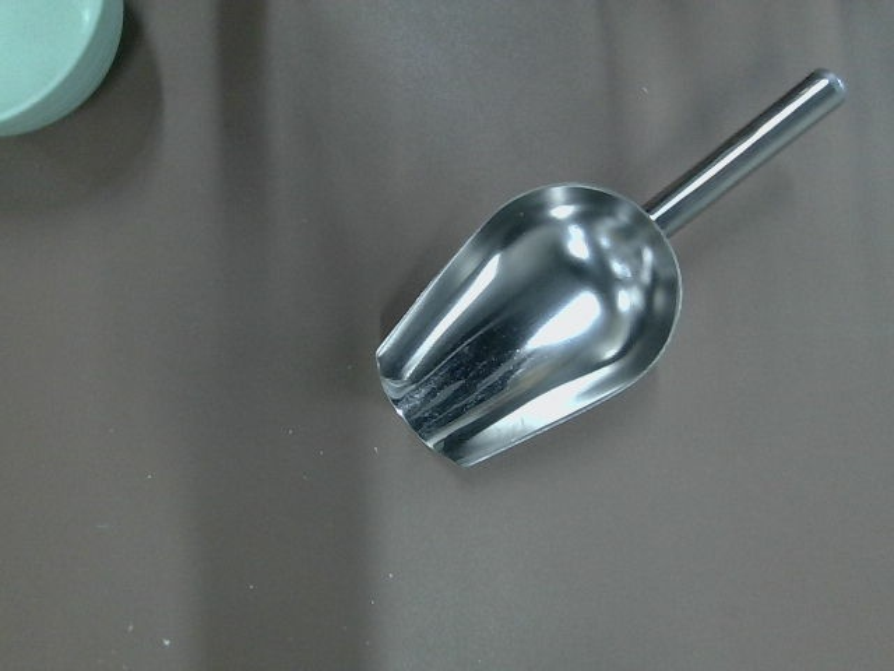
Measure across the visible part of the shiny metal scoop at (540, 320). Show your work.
Real size ≈ 20.1 cm
Edge pixels: (419, 436), (744, 127)
Apparent size = √((744 - 419)² + (436 - 127)²) = 448 px
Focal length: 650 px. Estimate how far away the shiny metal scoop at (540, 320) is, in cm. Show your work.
Depth = focal length × real size / apparent size = 650 × 20.1 / 448 = 29.2 cm
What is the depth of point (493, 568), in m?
0.321
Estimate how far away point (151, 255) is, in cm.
32.5
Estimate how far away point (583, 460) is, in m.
0.322
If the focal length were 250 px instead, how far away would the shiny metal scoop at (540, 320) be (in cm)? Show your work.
Depth = focal length × real size / apparent size = 250 × 20.1 / 448 = 11.2 cm
